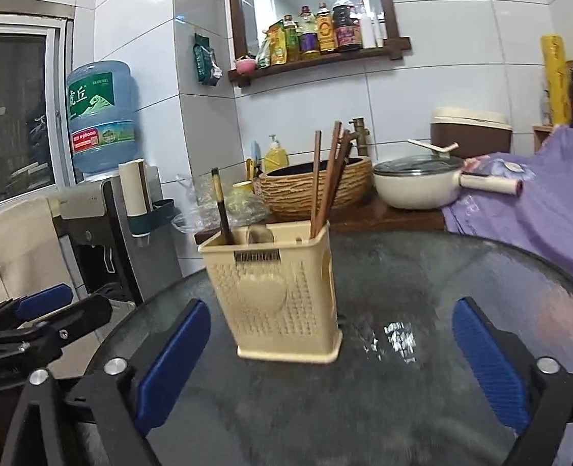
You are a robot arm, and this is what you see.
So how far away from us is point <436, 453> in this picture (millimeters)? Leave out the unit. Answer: 193
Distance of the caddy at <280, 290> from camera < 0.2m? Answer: no
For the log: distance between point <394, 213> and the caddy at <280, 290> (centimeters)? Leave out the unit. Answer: 62.5
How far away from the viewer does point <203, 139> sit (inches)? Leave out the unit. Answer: 43.8
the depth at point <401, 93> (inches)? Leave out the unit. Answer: 42.9
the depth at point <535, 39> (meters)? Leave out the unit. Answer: 0.796
